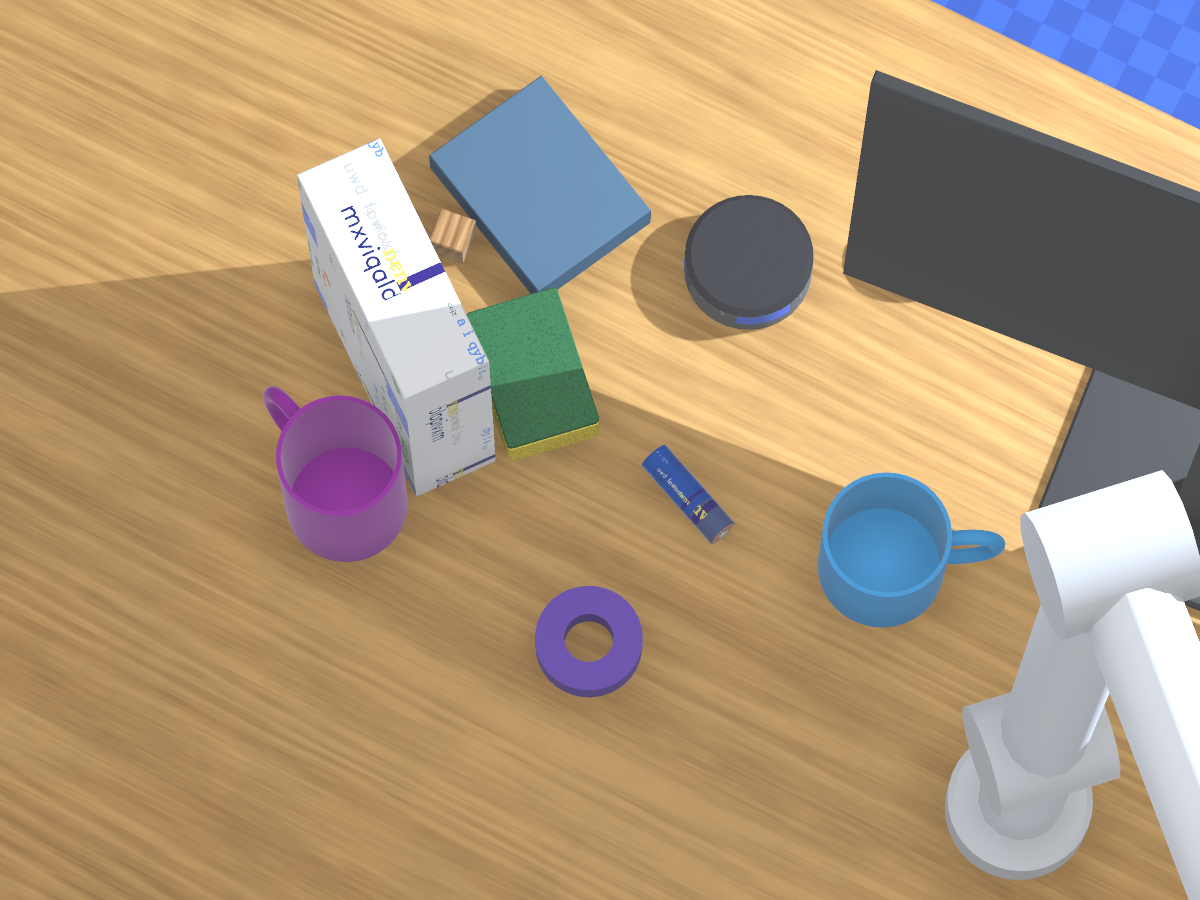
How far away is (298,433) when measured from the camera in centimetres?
325.1

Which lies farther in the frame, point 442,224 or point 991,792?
point 442,224

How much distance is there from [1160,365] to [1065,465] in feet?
0.637

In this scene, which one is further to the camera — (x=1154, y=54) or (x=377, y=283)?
(x=1154, y=54)

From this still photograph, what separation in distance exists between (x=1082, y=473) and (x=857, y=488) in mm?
163

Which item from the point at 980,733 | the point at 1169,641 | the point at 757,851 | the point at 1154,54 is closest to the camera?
the point at 1169,641

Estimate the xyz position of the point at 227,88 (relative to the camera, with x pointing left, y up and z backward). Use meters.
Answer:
(0.251, 0.243, -3.402)

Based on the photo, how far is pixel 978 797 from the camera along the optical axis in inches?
127.03

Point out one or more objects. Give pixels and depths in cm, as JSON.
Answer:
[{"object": "cube", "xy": [452, 235], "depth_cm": 334.6}, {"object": "can", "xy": [748, 262], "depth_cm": 333.0}]

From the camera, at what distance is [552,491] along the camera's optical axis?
130.76 inches

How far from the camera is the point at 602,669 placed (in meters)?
3.267

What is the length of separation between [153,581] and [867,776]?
1.582ft

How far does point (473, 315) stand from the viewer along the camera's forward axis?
10.888 feet

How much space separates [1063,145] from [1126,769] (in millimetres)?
553

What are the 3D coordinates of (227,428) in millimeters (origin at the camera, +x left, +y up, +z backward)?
(245, 14, -3334)

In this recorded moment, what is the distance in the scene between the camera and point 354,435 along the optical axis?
3.297m

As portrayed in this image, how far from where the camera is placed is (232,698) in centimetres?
328.1

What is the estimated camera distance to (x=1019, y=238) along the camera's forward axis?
3.027 m
